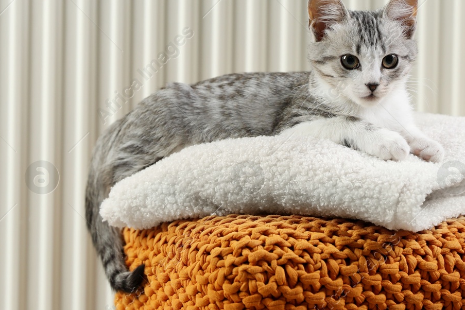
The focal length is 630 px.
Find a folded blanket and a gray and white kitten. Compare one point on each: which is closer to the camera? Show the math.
Folded blanket: at (337, 179), depth ≈ 43.0 cm
Gray and white kitten: at (275, 106), depth ≈ 57.9 cm
Depths: 43.0 < 57.9
Closer to the camera: folded blanket
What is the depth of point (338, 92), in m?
0.546
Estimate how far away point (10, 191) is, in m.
0.802
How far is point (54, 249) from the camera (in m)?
0.805
